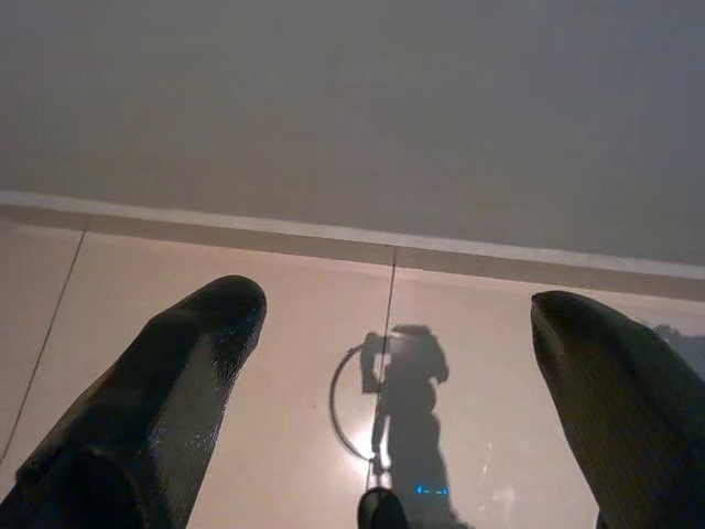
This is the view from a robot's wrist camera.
3D dist the point at x=412, y=101 to the point at x=429, y=388 ... 47 cm.
depth order the point at x=288, y=240 vs the point at x=539, y=160 - farther ... The point at x=288, y=240.
the point at x=324, y=186 camera distance ... 55 cm.
the point at x=539, y=160 → the point at x=451, y=421 length ... 43 cm.
the point at x=412, y=101 depth from viewpoint ... 38 cm.
farther of the point at x=429, y=388 and the point at x=413, y=125 ... The point at x=429, y=388.
